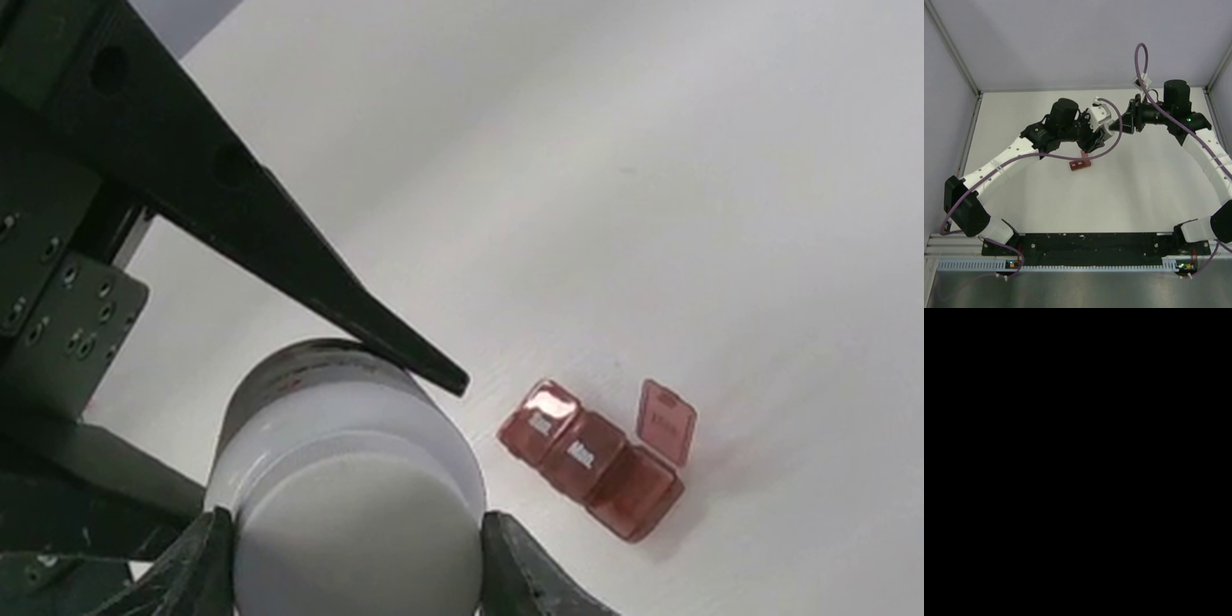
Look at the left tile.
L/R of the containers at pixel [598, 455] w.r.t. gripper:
right
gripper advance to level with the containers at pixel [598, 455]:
174 mm
